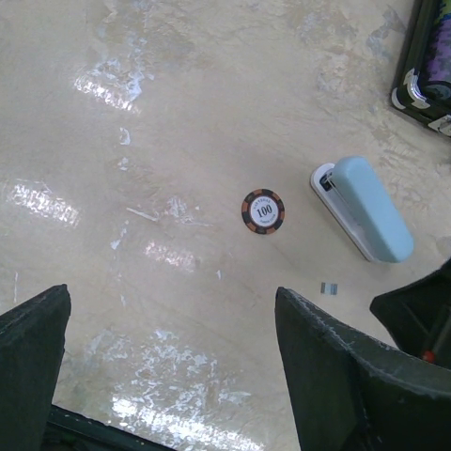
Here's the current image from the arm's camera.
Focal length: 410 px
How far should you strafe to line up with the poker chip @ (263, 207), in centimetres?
6.9 right

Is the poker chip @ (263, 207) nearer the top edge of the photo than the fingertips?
yes

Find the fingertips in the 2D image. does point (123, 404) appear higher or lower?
lower

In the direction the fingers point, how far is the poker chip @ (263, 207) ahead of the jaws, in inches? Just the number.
6.7

